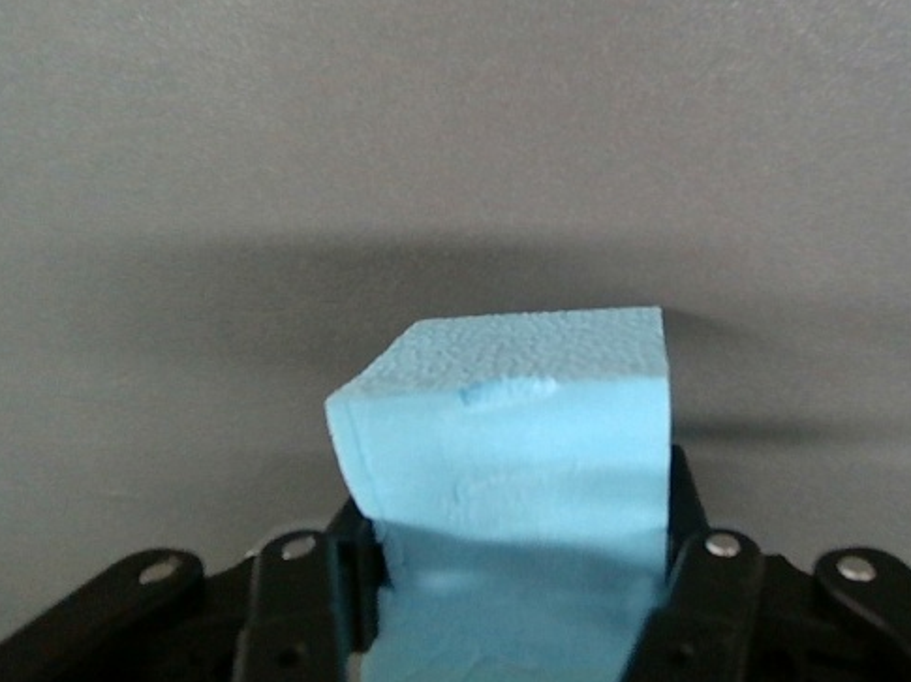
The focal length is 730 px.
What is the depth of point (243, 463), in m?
0.187
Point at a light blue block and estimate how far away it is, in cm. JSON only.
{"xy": [504, 438], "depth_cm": 12.2}
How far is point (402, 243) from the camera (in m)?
0.174
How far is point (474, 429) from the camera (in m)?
0.122
